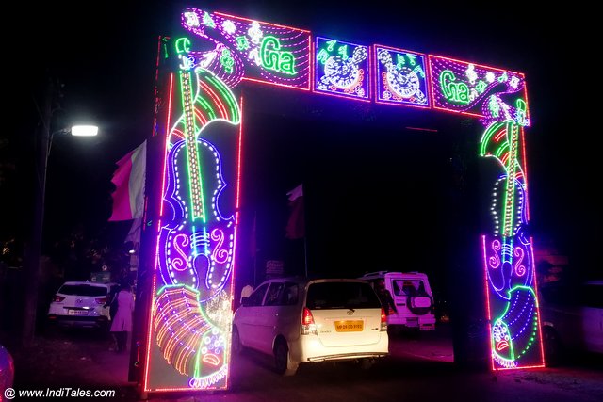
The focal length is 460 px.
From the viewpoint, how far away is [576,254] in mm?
16688

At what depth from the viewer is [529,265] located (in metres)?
9.02

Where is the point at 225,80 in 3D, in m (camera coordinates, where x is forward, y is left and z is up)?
(7.53, 1.25, 1.99)

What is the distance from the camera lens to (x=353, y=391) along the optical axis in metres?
7.08

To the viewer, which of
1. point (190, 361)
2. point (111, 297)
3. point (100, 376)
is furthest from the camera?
point (111, 297)

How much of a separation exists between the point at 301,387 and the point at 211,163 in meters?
3.88

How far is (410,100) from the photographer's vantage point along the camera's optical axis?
909cm

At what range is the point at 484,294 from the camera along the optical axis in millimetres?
8641

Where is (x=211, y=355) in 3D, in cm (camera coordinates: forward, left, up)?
(683, 134, -231)

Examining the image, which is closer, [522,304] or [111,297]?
[522,304]

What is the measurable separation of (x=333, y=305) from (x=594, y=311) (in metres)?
5.48

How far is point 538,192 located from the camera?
641 inches

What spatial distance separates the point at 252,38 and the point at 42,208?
22.8 feet

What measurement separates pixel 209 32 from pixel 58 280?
68.4 ft

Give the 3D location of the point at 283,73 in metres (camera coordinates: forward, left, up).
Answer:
(8.32, 0.33, 2.31)

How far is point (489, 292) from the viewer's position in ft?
28.3

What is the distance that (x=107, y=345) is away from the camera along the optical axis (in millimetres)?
11828

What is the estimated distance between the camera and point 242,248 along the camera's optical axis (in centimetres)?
2830

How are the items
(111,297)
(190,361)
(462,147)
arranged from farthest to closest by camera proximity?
(111,297), (462,147), (190,361)

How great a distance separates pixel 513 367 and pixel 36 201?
1115 centimetres

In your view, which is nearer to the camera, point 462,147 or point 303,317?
point 303,317

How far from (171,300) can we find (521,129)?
758cm

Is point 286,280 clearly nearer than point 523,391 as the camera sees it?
No
